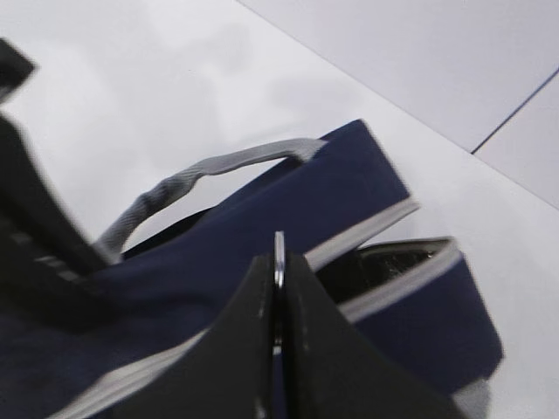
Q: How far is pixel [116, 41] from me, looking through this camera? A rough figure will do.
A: 513 mm
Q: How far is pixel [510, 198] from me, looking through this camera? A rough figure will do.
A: 501 mm
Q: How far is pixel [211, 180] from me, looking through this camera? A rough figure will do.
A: 440 mm
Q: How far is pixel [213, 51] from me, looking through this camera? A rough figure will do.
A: 533 mm
